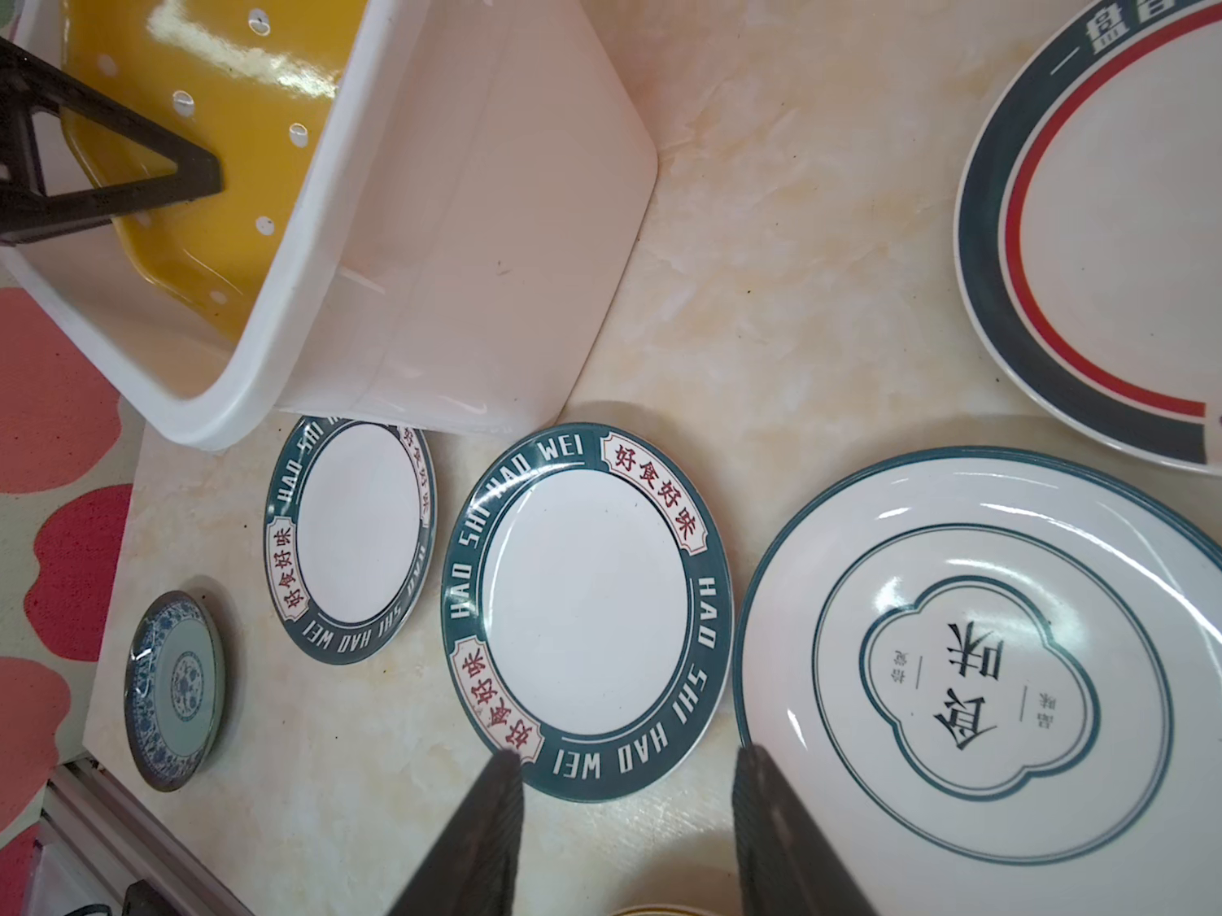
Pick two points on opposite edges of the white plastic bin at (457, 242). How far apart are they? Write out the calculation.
Physical size ≈ 22.7 cm
Edges: (149, 421), (626, 95)
Size in the image = √((626 − 149)² + (421 − 95)²) = 578 px
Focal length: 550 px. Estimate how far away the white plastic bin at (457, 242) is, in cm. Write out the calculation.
Distance from the camera = focal length × physical size / size in the image = 550 × 22.7 / 578 = 21.6 cm
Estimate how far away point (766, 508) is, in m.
0.264
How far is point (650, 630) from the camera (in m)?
0.285
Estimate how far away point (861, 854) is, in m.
0.229
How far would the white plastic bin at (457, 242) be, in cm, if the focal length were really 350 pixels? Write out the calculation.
Distance from the camera = focal length × physical size / size in the image = 350 × 22.7 / 578 = 13.7 cm
